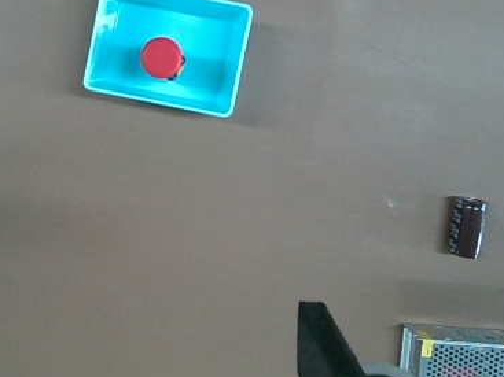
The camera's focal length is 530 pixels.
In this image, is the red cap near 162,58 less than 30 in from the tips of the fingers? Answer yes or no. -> yes
